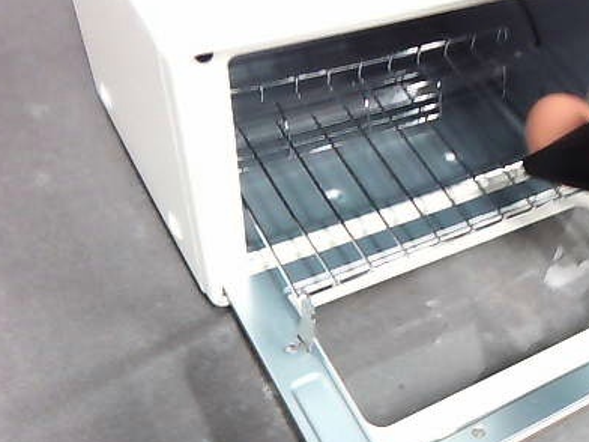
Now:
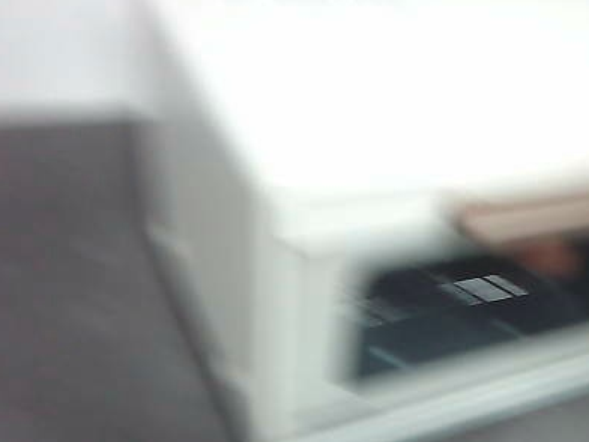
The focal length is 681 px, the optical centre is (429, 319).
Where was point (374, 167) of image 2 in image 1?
[262, 2]
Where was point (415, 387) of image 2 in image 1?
[349, 220]
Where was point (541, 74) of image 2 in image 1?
out of view
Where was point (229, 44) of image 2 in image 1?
out of view
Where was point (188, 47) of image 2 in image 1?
out of view
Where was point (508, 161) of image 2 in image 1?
out of view
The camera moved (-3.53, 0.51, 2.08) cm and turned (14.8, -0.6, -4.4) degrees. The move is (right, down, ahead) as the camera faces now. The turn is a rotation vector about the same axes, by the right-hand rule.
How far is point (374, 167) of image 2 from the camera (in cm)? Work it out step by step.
Match in image 1: (262, 2)
Lens distortion: small
With the camera's turn undone = (262, 2) rotated by (-14.8, 0.6, 4.4) degrees = (299, 187)
Disparity in x = 299 - 374 = -75 px
Pixels from centre = 299 - 429 = -130 px
Depth = (focal length * move right - pixels from centre * move ahead) / disparity = (681 * (-3.53) - (-130) * 2.08) / (-75) = (-2403.93 - (-270.4)) / (-75) = -2133.53 / (-75) = 28.4 cm
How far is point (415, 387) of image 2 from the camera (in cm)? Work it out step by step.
Match in image 1: (349, 220)
Lens distortion: small
With the camera's turn undone = (349, 220) rotated by (-14.8, 0.6, 4.4) degrees = (358, 391)
Disparity in x = 358 - 415 = -57 px
Pixels from centre = 358 - 429 = -71 px
Depth = (focal length * move right - pixels from centre * move ahead) / disparity = (681 * (-3.53) - (-71) * 2.08) / (-57) = (-2403.93 - (-147.68)) / (-57) = -2256.25 / (-57) = 39.6 cm
